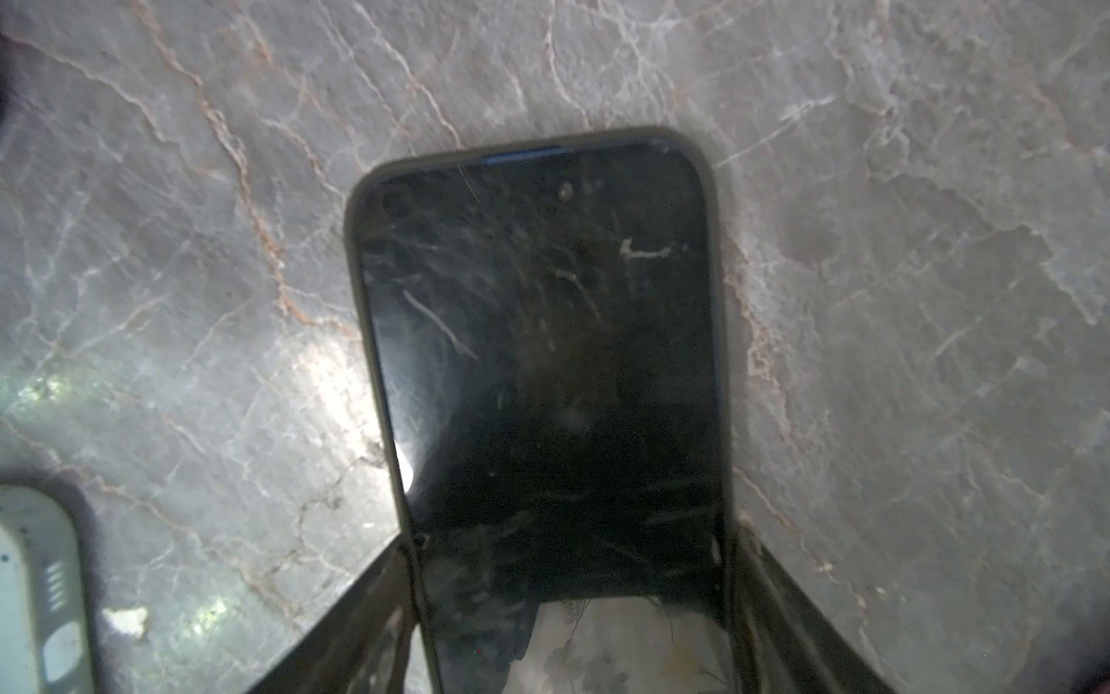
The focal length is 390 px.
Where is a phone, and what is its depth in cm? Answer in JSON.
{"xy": [533, 266], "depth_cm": 8.4}
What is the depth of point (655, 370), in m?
0.088
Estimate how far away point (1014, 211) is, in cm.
9.0
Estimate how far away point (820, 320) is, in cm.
9.2
